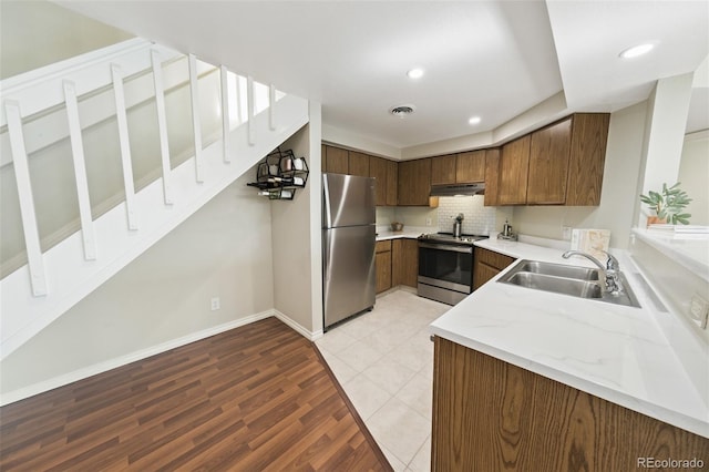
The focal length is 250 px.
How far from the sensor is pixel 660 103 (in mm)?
1625

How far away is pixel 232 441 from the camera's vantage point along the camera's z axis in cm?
145

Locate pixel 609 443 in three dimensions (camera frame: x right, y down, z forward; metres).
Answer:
(0.69, 0.56, 0.67)

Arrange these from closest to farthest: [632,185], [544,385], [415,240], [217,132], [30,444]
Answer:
1. [544,385]
2. [30,444]
3. [632,185]
4. [217,132]
5. [415,240]

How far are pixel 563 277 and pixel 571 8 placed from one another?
1.56 meters

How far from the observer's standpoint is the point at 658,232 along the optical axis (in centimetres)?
138

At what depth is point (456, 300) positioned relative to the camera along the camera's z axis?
3252 millimetres

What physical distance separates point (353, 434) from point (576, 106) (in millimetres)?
2955

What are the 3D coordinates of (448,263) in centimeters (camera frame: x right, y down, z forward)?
(126, 36, 330)

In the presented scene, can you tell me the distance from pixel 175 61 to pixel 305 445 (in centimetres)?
325

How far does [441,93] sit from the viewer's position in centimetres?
210

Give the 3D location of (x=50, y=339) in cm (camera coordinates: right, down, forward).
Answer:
(-226, 77, 183)

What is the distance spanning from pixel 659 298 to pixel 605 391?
29.3 inches

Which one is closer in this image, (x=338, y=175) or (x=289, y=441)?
(x=289, y=441)

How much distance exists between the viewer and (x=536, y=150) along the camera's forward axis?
99.3 inches

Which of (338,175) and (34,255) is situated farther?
(338,175)

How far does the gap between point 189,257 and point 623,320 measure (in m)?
3.07

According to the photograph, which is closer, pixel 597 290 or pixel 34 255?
pixel 34 255

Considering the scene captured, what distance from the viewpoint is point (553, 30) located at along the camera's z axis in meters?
1.17

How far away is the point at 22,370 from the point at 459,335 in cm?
295

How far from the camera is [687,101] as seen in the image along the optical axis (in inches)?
61.5

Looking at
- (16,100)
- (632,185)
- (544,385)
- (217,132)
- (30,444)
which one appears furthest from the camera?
(217,132)

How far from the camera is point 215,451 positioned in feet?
4.58
